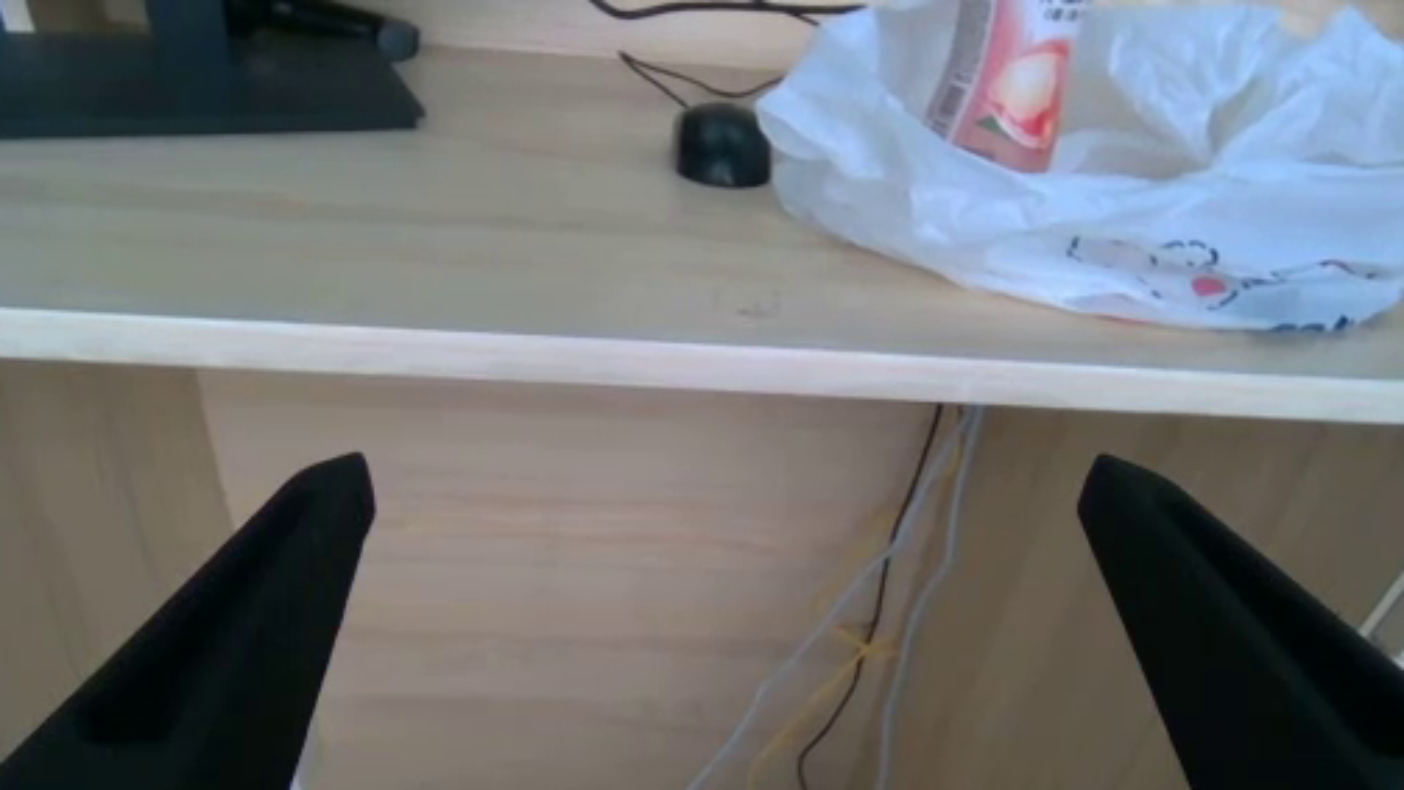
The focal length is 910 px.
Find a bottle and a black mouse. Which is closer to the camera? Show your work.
Bottle: pixel (997, 99), depth: about 42.6 cm
Black mouse: pixel (718, 140), depth: about 48.0 cm
Depths: 42.6 < 48.0
Closer to the camera: bottle
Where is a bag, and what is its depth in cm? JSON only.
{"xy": [1271, 207], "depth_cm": 36.0}
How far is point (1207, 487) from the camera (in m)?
0.568
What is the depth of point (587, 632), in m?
1.061
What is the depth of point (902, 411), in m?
0.888
